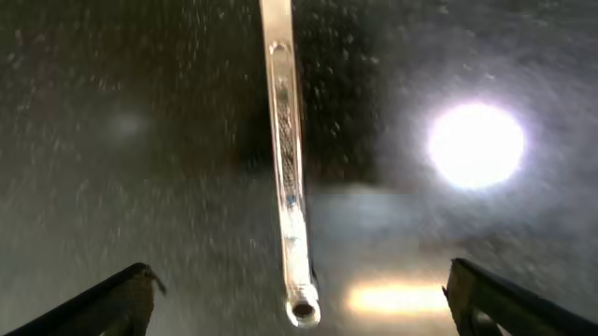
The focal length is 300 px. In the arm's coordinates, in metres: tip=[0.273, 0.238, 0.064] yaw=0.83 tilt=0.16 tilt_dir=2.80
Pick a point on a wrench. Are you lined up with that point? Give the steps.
Wrench: at (284, 168)
Going straight down, the gripper lands at: (307, 206)
Error right in the picture ≈ -0.012 m
Error up in the picture ≈ 0.019 m
Picture right, in the arm's axes = (cos(yaw), sin(yaw)) = (cos(0.83), sin(0.83)) = (0.675, 0.738)
Picture up, in the arm's axes = (-sin(yaw), cos(yaw)) = (-0.738, 0.675)
Move = error right * picture right + error up * picture up = -0.012 * (0.675, 0.738) + 0.019 * (-0.738, 0.675) = (-0.022, 0.004) m
New position = tip + move = (0.273, 0.238) + (-0.022, 0.004) = (0.251, 0.242) m
Length of the move = sqrt((-0.022)^2 + 0.004^2) = 0.022 m
Lined up (within 0.02 m)? 0.022 >= 0.02, so no
